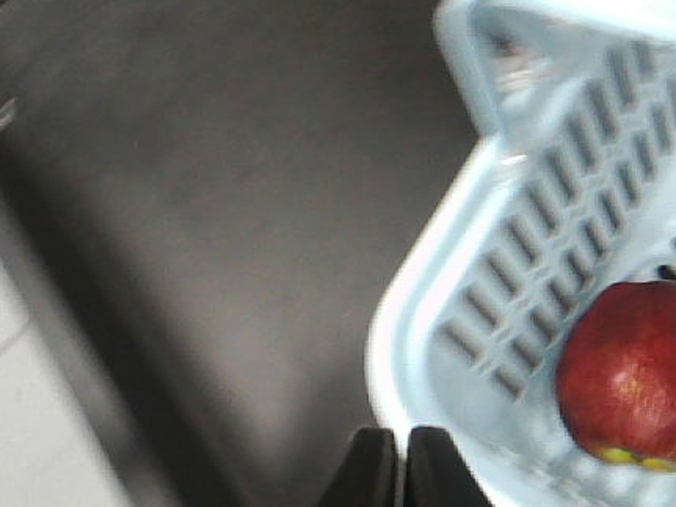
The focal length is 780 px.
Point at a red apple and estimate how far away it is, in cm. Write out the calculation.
Location: (648, 371)
Endpoints: (650, 283), (650, 468)
Size in pixels = 468 - 283 = 185 px
Real size: about 8.4 cm
Distance from the camera = focal length * real size / size in pixels = 780 * 8.4 / 185 = 35.4 cm
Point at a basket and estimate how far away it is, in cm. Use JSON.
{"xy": [639, 96], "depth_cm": 33.7}
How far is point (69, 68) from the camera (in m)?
0.637
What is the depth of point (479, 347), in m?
0.318
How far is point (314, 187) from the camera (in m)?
0.514
